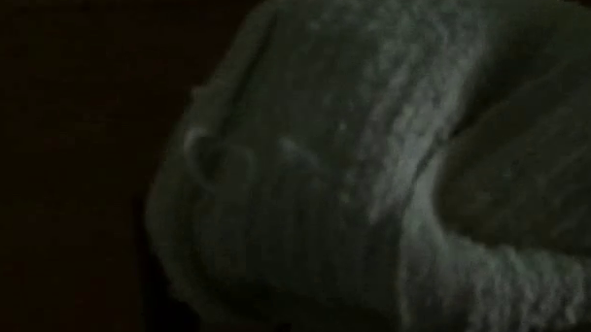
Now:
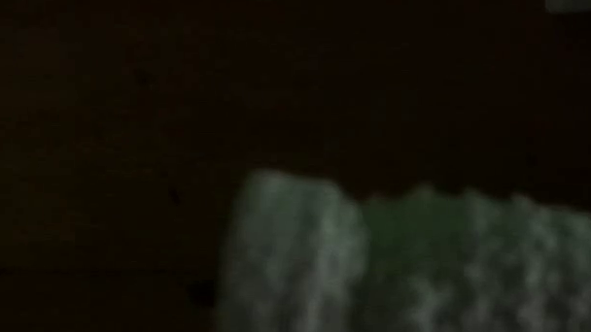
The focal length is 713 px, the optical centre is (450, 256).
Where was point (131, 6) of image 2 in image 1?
out of view
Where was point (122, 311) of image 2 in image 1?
[202, 37]
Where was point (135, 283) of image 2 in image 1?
[212, 12]
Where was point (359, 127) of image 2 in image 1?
out of view
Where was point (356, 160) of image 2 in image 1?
out of view
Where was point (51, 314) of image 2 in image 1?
[142, 43]
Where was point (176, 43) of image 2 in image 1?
out of view
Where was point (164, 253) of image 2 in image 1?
out of view
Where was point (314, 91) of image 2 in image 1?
out of view
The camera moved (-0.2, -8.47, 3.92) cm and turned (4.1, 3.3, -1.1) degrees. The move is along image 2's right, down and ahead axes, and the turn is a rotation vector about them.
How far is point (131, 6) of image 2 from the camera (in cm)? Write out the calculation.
Match in image 1: out of view, so can't triangulate
Estimated depth ≈ 22.0 cm
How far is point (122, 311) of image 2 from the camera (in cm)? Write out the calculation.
Match in image 1: (202, 37)
Lens distortion: small
Without the rotation = (202, 37) rotated by (-4.1, -3.3, 1.1) degrees = (164, 83)
Disparity in y = 83 - 311 = -228 px
Pixels from centre = 83 - 256 = -173 px
Depth = (focal length × move down - pixels from centre × move ahead) / disparity = (713 × (-8.47) - (-173) × 3.92) / (-228) = (-6039.11 - (-678.16)) / (-228) = -5360.95 / (-228) = 23.5 cm
